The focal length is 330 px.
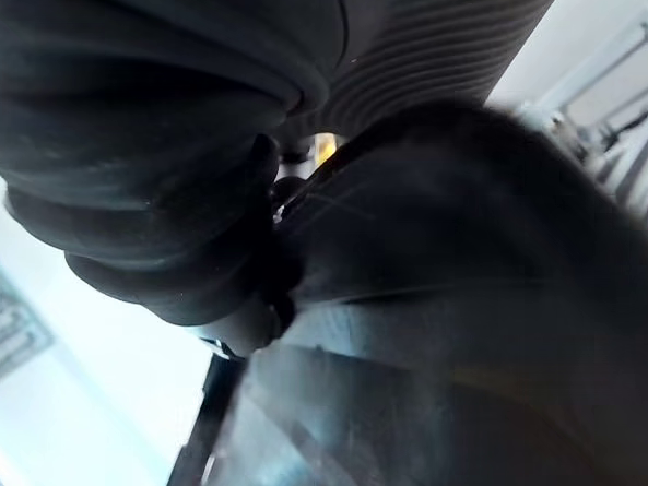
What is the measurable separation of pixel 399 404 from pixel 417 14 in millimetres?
95

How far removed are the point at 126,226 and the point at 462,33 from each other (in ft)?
0.31

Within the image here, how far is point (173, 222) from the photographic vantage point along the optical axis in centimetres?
6.4

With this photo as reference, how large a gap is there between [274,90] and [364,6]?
0.03 metres

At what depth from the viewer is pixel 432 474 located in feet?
0.20

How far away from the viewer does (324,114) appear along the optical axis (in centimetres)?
10.3

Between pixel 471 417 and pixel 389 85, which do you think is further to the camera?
pixel 389 85

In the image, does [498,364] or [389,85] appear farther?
[389,85]

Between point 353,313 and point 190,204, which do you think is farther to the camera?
point 353,313

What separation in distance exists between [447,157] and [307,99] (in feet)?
0.11

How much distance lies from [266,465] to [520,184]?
0.368 ft

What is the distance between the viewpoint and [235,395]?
0.379ft

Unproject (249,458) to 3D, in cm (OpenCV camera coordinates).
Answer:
(-2.6, 7.5, 11.1)

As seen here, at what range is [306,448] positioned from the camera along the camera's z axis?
9.3 centimetres

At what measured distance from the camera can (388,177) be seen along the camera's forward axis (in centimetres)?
9.0

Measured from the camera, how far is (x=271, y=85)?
60 millimetres

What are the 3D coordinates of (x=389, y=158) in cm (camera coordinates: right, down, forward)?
(1.6, -2.1, 8.6)

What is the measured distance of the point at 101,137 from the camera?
0.04m

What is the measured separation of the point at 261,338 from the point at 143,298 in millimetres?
41

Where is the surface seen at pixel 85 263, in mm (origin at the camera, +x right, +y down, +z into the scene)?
(-53, 5, 71)

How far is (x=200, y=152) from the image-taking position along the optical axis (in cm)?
5.8
